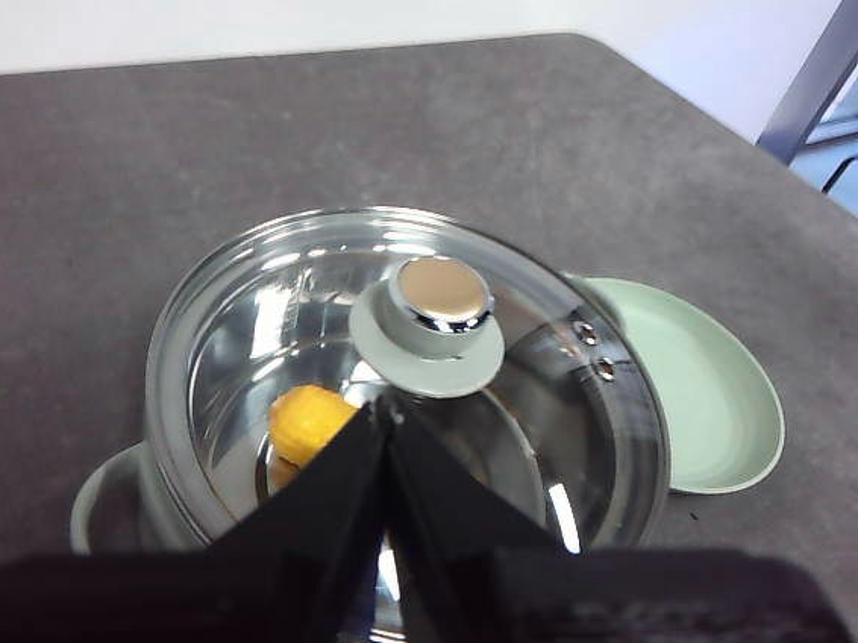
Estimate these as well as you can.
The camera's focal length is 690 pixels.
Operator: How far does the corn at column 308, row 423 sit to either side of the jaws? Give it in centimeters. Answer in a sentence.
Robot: Lining my fingers up with the corn at column 308, row 423 takes a sideways move of 3.8 centimeters left.
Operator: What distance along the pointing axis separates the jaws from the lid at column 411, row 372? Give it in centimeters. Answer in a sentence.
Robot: The approach depth from the fingertips to the lid at column 411, row 372 is about 13.7 centimeters.
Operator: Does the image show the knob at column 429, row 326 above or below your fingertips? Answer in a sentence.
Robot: The knob at column 429, row 326 appears above the fingertips in the image.
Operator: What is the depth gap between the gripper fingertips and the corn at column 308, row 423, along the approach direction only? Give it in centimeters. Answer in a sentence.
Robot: Along where the gripper points, the separation between its tips and the corn at column 308, row 423 is 18.6 centimeters.
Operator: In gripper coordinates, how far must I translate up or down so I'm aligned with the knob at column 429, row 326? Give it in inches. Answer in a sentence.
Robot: In the gripper's frame, the vertical correction needed to align with the knob at column 429, row 326 is 1.7 inches down.
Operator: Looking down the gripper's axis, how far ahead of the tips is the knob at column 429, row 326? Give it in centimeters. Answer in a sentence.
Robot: Depth-wise, along the approach, the knob at column 429, row 326 lies in front of the fingers by 13.6 centimeters.
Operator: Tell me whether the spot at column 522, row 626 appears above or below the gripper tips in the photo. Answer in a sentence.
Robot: The spot at column 522, row 626 appears below the gripper tips in the photo.
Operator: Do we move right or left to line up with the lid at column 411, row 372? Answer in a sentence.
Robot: To line up with the lid at column 411, row 372, the gripper must shift right.
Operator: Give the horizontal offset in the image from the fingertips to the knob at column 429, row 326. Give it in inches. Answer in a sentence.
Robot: I need to move sideways to line up with the knob at column 429, row 326, and the move is 0.7 inches right.
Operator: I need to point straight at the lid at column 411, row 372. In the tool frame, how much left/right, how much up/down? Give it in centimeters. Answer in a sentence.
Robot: The alignment correction needed for the lid at column 411, row 372 in the gripper's frame is 1.1 centimeters right and 6.3 centimeters down.
